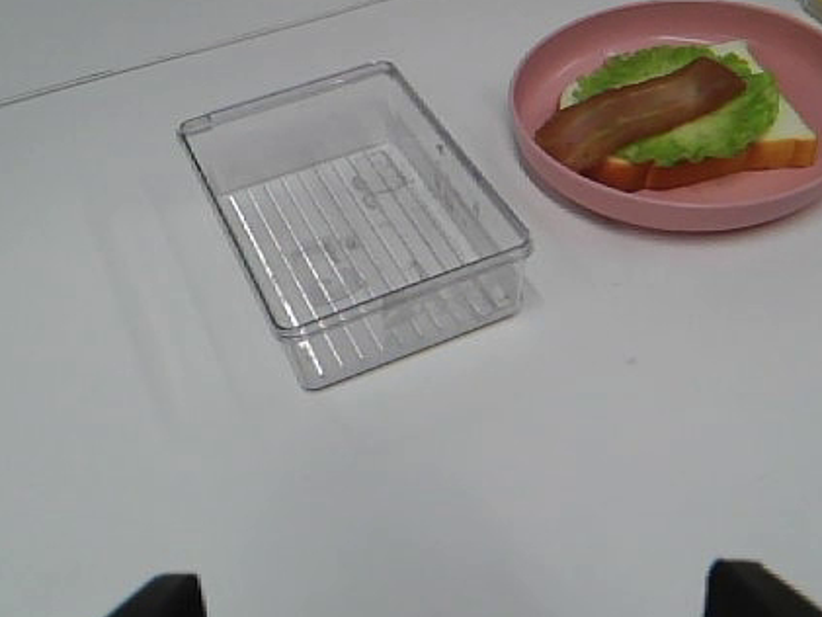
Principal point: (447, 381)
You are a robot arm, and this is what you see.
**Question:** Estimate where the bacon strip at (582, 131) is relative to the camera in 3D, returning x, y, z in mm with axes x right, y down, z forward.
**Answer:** (77, -141, 548)

